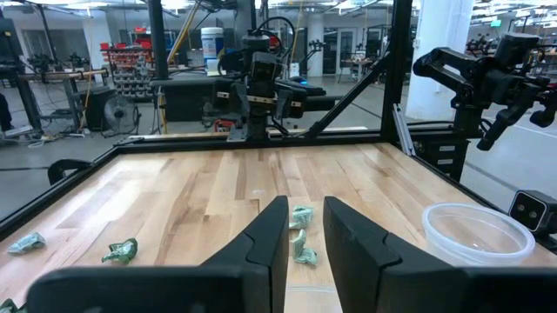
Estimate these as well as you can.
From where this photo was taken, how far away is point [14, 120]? around 344.0 centimetres
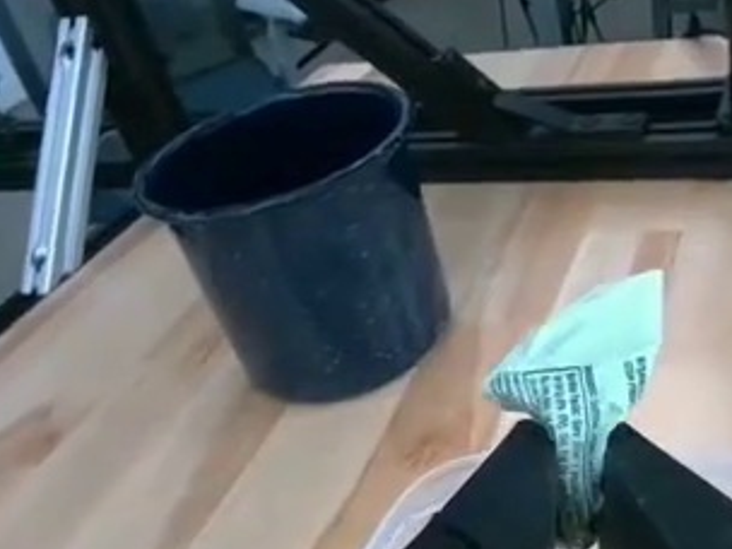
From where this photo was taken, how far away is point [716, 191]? around 34.0 centimetres
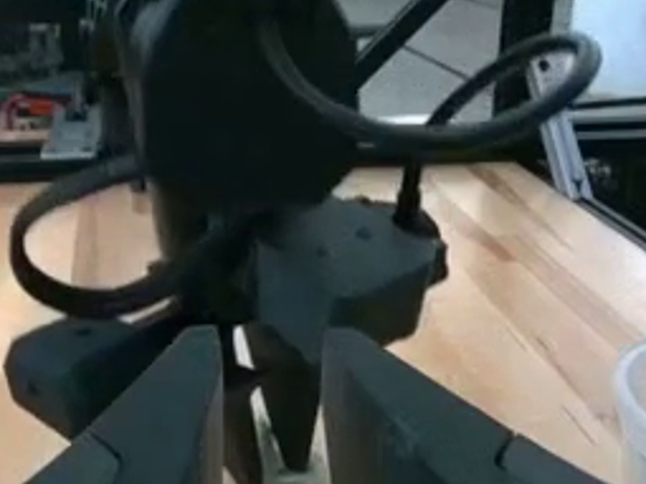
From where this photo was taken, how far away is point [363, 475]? around 8.6 centimetres
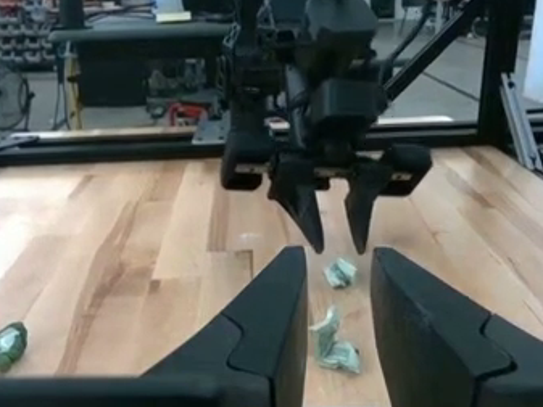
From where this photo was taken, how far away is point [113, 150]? around 74.1 centimetres
